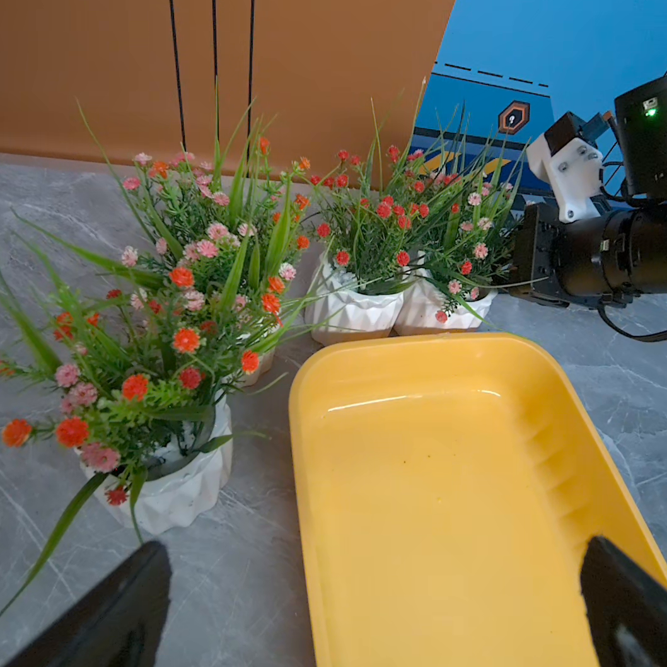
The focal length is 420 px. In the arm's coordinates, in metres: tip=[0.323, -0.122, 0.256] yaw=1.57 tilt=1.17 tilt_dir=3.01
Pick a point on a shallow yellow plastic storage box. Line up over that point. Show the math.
Shallow yellow plastic storage box: at (461, 487)
Where the gripper would land: (275, 646)
Gap right in the picture ≈ 0.141 m
Gap up in the picture ≈ 0.105 m
Picture right, in the arm's axes = (cos(yaw), sin(yaw)) = (cos(1.57), sin(1.57)) = (0.001, 1.000)
Picture up, in the arm's axes = (-sin(yaw), cos(yaw)) = (-1.000, 0.001)
Move = gap right × picture right + gap up × picture up = 0.141 × (0.001, 1.000) + 0.105 × (-1.000, 0.001) = (-0.105, 0.141) m
New position = tip + move = (0.323, -0.122) + (-0.105, 0.141) = (0.218, 0.019) m
Length of the move = √((-0.105)² + 0.141²) = 0.176 m
Lined up before moving (within 0.02 m)? 0.176 ≥ 0.02, so no
